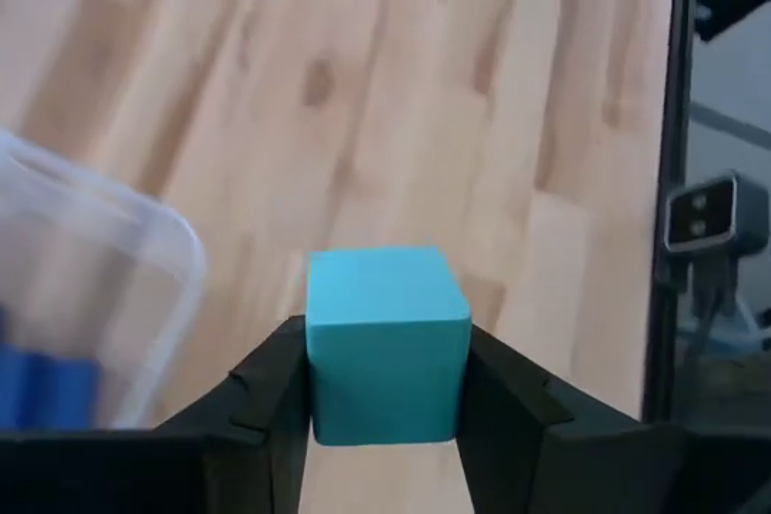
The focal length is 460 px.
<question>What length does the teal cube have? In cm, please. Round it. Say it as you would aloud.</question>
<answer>four centimetres</answer>
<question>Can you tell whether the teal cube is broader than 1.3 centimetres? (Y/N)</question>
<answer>Y</answer>
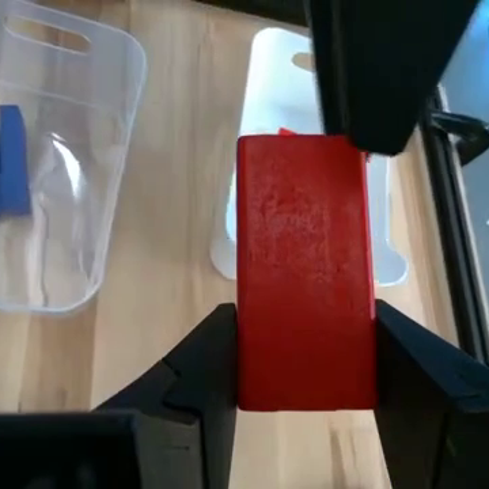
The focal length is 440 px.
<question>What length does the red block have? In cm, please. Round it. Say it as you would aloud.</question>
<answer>six centimetres</answer>
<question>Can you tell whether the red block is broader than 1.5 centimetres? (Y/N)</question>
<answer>Y</answer>
